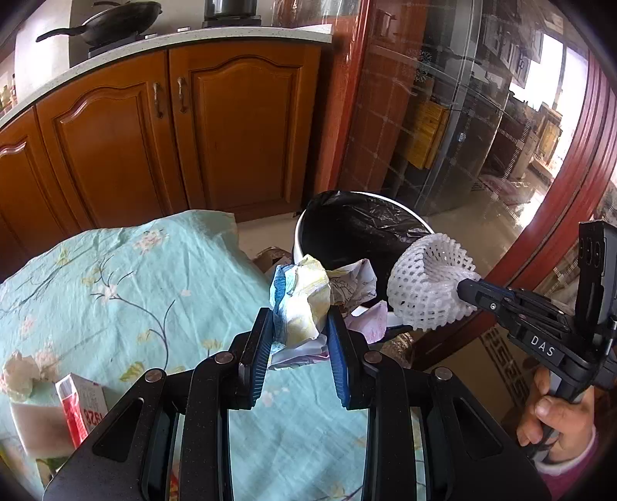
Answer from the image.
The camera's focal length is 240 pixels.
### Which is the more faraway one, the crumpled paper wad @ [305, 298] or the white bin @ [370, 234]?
I think the white bin.

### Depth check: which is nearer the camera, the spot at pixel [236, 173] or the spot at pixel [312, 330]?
The spot at pixel [312, 330] is closest.

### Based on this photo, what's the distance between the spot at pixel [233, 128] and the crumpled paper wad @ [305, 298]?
My estimate is 27.6 in.

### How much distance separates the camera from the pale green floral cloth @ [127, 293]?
Roughly 9.0 in.

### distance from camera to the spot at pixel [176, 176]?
26.5 in from the camera.

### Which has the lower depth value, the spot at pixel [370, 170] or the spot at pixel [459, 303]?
Should be the spot at pixel [459, 303].

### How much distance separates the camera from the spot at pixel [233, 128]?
The camera is 25.3 in from the spot at pixel [233, 128].

